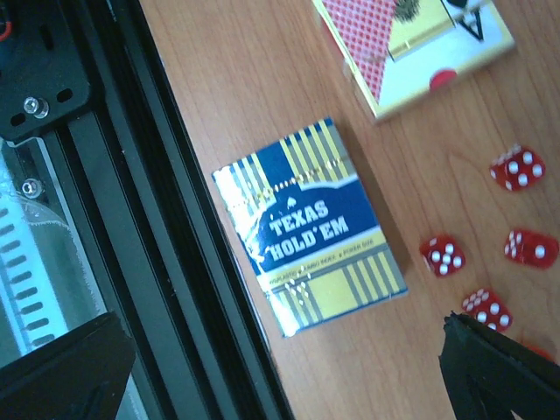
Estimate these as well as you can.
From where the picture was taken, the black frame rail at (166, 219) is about 20 centimeters away.
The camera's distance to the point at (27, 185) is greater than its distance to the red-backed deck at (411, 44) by 6 centimeters.
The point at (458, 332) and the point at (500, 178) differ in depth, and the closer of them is the point at (458, 332).
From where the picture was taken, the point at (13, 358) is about 23 centimeters away.
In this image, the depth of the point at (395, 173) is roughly 17 centimeters.
